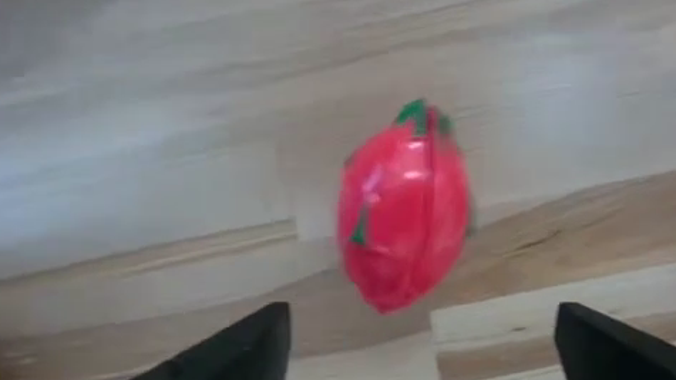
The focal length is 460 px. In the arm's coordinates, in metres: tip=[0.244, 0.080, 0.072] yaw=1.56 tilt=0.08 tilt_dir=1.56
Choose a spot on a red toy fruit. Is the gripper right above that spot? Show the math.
Red toy fruit: pixel (403, 204)
Going straight down, the gripper lands at: (412, 256)
Error right in the image: about -0.003 m
Error up in the image: about 0.018 m
Image right, in the arm's axes = (cos(yaw), sin(yaw)) = (cos(1.56), sin(1.56)) = (0.011, 1.000)
Image up, in the arm's axes = (-sin(yaw), cos(yaw)) = (-1.000, 0.011)
Move = error right * image right + error up * image up = -0.003 * (0.011, 1.000) + 0.018 * (-1.000, 0.011) = (-0.018, -0.003) m
New position = tip + move = (0.244, 0.080) + (-0.018, -0.003) = (0.226, 0.077) m
Length of the move = sqrt((-0.018)^2 + (-0.003)^2) = 0.018 m
Lined up (within 0.02 m)? 0.018 < 0.02, so yes
